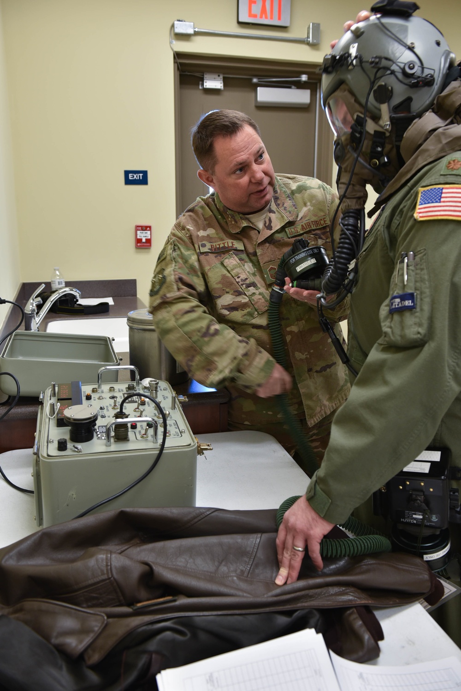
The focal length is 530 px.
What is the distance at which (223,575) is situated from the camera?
0.88 meters

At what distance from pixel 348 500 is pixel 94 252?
9.66 feet

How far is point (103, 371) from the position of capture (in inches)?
57.0

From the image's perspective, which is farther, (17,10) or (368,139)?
(17,10)

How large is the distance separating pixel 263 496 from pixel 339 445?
0.40 metres

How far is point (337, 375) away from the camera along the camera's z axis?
172cm

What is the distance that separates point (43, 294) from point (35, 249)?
18.9 inches

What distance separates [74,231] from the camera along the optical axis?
341cm

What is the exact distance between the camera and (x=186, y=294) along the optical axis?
5.11 ft

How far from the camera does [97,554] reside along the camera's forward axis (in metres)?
0.84

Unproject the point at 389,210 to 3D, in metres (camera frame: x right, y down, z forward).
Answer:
(0.29, -0.25, 0.96)

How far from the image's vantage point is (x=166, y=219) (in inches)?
139

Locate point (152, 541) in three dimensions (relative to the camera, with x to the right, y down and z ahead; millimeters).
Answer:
(-145, 365, 979)

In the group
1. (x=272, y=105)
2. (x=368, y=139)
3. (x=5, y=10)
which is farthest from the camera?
(x=272, y=105)

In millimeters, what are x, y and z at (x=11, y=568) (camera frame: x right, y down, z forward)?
(-347, 353, 831)

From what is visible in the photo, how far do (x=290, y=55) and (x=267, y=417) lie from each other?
283 cm

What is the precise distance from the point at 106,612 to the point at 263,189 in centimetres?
127

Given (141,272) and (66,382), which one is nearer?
(66,382)

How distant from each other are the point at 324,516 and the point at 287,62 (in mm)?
3453

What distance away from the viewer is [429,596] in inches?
34.7

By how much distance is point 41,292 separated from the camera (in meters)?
3.17

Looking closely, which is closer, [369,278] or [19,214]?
[369,278]

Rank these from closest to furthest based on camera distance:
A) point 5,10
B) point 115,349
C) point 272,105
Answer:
point 115,349, point 5,10, point 272,105
